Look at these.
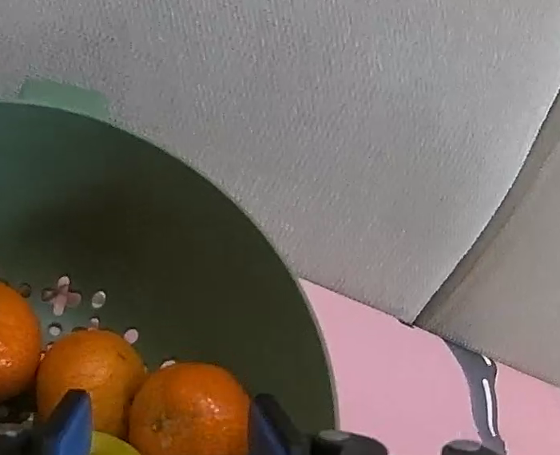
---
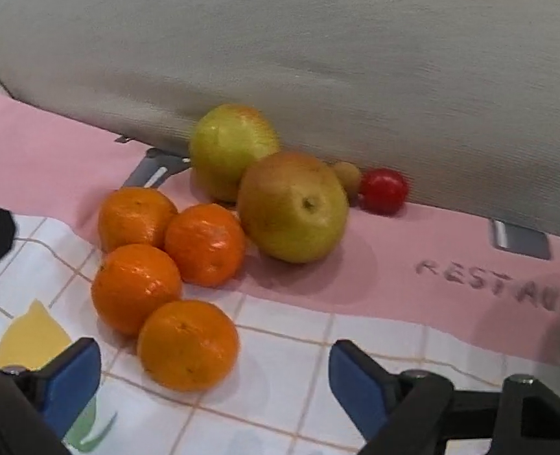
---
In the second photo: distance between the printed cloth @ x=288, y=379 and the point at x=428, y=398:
135 millimeters
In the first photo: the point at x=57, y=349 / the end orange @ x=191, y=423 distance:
57 millimeters
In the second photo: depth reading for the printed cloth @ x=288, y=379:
214 millimeters
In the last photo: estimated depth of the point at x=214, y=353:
196 millimeters
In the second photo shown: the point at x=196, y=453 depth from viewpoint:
187 millimeters
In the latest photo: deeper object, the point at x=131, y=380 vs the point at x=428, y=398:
the point at x=131, y=380
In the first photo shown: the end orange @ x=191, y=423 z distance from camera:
186 millimeters
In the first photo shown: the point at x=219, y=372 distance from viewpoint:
203 millimeters
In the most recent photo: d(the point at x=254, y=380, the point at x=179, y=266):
69 millimeters
